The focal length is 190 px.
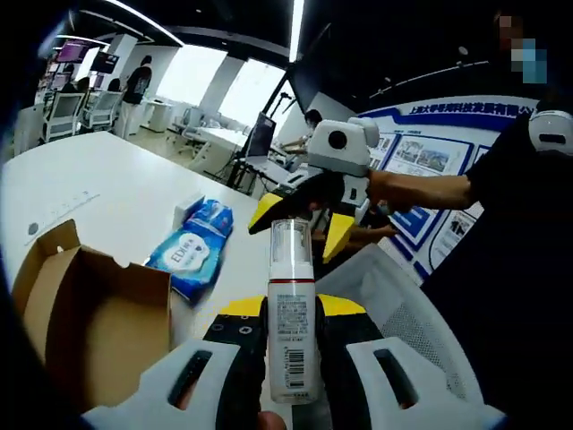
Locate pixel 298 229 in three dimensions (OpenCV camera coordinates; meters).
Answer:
(0.003, 0.010, 0.121)

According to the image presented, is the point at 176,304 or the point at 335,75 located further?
the point at 335,75

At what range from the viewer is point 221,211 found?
456 millimetres

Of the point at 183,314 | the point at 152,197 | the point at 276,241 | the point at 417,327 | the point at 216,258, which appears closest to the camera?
the point at 276,241

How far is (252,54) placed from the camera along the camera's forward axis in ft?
10.945

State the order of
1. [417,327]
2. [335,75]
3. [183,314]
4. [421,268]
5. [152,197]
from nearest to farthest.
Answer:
[417,327], [183,314], [152,197], [421,268], [335,75]

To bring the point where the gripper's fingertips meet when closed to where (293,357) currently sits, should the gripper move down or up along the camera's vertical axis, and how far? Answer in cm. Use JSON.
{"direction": "down", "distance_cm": 2.7}

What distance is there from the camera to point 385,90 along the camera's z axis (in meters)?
2.722

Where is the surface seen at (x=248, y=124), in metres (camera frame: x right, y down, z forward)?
(-1.094, -2.163, 4.186)

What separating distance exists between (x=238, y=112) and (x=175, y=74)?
2326 millimetres

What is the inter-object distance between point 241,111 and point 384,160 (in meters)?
3.515

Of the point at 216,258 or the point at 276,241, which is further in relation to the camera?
the point at 216,258

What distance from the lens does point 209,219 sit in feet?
1.355

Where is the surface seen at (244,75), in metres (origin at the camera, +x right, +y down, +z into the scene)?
(-1.198, -3.413, 3.673)

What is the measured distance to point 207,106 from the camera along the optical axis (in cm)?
385.0

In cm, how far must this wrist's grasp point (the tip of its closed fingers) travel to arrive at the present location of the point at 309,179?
13.0

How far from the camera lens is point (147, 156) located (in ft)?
2.059

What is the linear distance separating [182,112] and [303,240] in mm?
5133

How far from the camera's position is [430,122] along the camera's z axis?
1650 mm

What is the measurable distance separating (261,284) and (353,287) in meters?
0.195

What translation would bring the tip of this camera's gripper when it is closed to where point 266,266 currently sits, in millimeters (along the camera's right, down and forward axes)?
(-64, 81, 330)

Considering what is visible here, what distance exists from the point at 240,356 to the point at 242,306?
0.036 metres

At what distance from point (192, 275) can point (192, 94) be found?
5224 mm

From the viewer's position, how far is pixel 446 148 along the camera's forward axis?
1354mm

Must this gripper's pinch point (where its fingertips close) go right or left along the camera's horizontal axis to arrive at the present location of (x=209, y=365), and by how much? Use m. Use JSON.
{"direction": "left", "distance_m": 0.027}

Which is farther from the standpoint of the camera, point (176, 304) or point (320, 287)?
point (320, 287)

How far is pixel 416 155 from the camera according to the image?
5.837 feet
